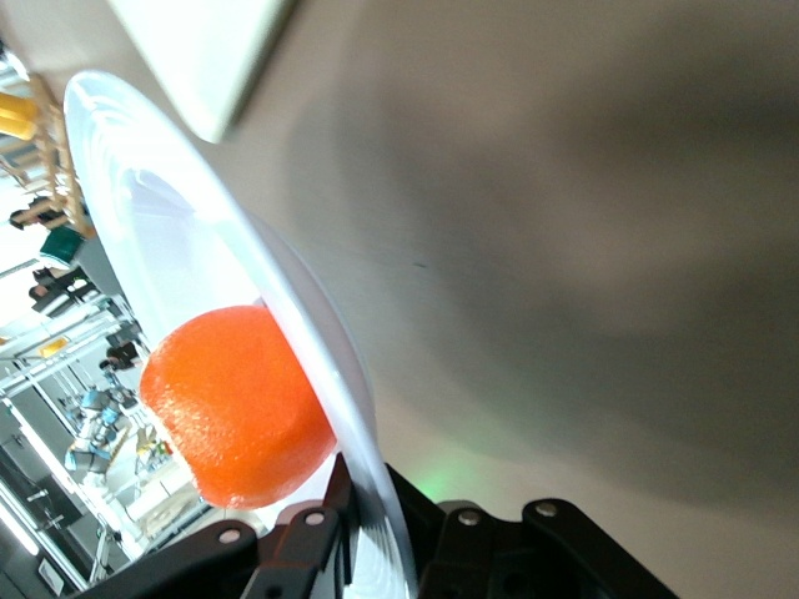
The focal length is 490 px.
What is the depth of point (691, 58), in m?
0.113
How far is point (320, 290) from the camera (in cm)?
13.5
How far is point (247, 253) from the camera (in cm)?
10.4
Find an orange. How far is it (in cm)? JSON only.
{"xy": [231, 406], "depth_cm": 13.4}
